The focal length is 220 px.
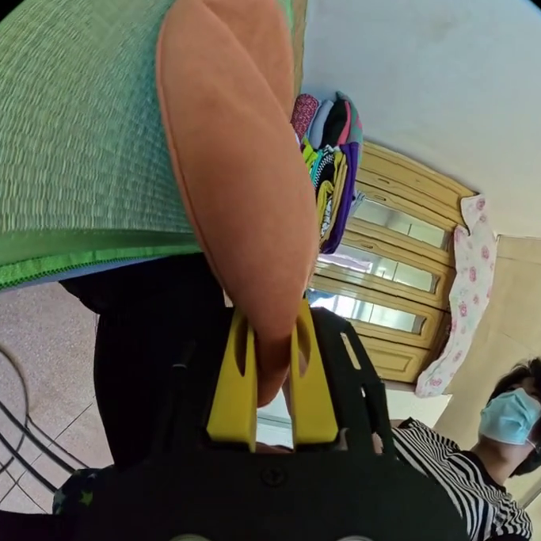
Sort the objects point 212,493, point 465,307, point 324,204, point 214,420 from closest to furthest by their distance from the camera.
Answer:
point 212,493
point 214,420
point 324,204
point 465,307

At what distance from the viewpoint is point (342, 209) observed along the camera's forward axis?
904 millimetres

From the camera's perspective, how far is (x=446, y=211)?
1765mm

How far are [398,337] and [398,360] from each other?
26.0 cm

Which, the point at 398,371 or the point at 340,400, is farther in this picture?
the point at 398,371

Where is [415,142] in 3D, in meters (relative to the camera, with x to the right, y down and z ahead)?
(1.226, -1.156, 1.538)

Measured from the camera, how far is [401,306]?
1.930 m

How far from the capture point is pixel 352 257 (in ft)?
6.451

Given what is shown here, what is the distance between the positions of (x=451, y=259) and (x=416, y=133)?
123.5 cm

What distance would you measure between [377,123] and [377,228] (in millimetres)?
918

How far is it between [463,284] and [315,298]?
1542 mm

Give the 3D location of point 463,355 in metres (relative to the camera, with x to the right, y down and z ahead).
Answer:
(2.060, 0.799, 1.689)

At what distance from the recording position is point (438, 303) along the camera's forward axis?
6.128ft

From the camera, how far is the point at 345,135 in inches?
53.68

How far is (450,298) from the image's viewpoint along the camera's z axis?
1727mm

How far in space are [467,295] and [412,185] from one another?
4.000 feet

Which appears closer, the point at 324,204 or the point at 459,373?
the point at 324,204

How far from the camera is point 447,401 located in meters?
1.809

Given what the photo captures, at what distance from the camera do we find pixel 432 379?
1.782 metres

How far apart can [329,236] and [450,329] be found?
6.044 feet

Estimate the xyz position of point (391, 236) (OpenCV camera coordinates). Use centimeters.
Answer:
(110.8, -34.5, 188.1)

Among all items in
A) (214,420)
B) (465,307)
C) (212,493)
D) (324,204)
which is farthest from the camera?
(465,307)

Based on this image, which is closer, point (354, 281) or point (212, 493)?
point (212, 493)
